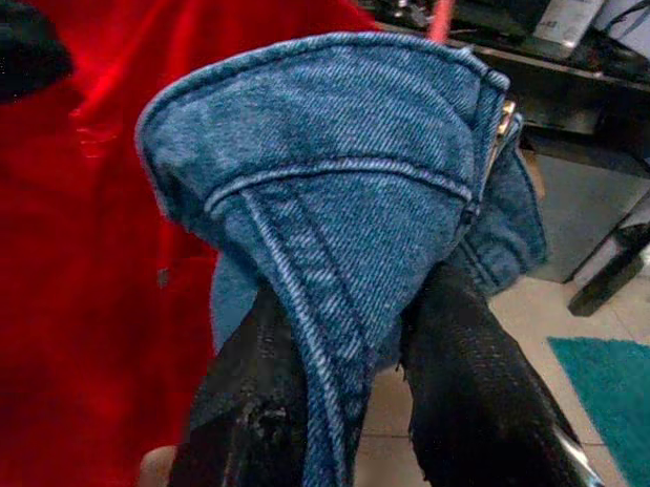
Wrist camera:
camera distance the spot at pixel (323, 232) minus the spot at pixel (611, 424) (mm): -869
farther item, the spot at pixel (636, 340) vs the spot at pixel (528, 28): spot at pixel (636, 340)
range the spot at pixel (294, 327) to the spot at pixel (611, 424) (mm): 1150
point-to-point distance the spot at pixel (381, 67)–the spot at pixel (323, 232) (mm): 36
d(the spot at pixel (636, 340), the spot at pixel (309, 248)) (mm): 1389
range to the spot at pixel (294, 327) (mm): 67
